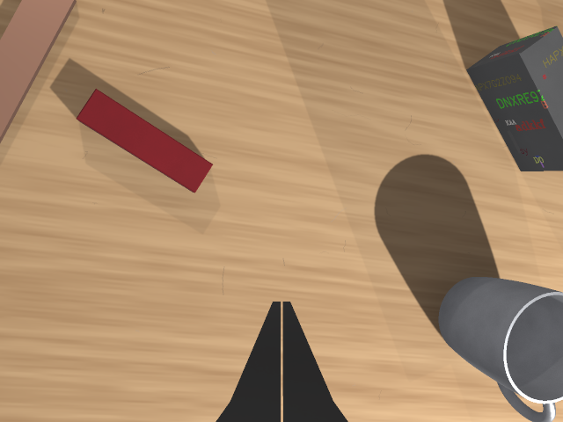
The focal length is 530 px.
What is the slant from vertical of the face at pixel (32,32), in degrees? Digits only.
90
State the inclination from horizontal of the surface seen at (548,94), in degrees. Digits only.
0
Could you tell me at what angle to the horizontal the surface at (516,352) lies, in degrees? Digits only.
84
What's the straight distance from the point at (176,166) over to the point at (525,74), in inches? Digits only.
11.7
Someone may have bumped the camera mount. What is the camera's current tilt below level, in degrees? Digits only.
74
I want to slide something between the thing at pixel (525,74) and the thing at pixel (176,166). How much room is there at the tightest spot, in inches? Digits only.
10.2
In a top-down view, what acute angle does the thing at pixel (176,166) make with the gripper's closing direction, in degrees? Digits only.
33
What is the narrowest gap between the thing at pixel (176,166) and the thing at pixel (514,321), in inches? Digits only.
10.0
